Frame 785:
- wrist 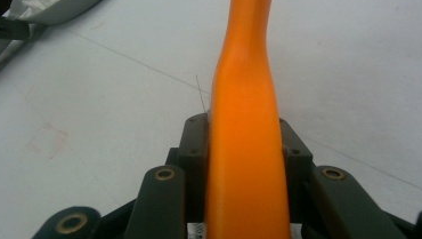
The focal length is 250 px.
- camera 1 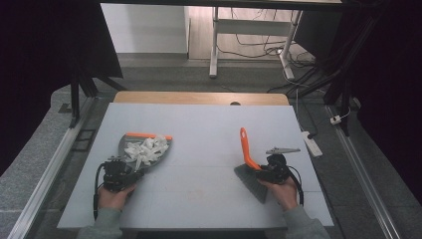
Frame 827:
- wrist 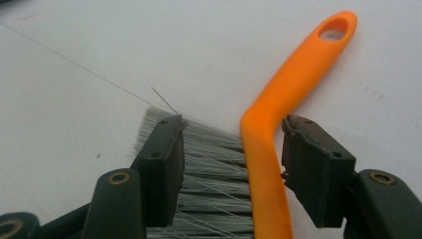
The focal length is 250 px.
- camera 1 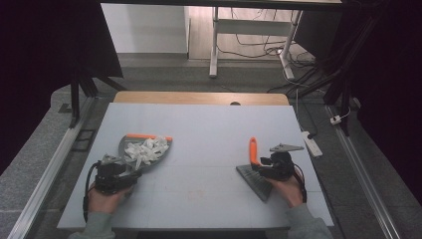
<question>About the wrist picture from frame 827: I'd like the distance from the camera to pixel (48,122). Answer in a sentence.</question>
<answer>Pixel (48,122) sits about 18.0 cm away.</answer>
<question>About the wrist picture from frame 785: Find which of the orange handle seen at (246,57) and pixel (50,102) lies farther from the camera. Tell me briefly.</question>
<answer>Pixel (50,102).</answer>
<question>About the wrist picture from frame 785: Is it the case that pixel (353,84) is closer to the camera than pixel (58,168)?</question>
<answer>yep</answer>
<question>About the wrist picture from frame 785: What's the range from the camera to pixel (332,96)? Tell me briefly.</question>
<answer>Looks like 13.5 cm.</answer>
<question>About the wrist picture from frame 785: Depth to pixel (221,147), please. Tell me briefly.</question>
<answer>Looks like 7.8 cm.</answer>
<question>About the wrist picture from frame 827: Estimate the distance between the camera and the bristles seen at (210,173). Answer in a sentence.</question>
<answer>It's roughly 12.5 cm from the lens.</answer>
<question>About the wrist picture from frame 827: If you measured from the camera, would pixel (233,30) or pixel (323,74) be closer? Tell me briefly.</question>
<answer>Going with pixel (323,74).</answer>
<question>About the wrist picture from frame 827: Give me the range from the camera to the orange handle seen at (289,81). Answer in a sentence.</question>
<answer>I'd estimate 14.5 cm.</answer>
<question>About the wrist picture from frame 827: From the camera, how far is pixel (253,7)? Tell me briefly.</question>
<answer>Roughly 20.1 cm from the viewpoint.</answer>
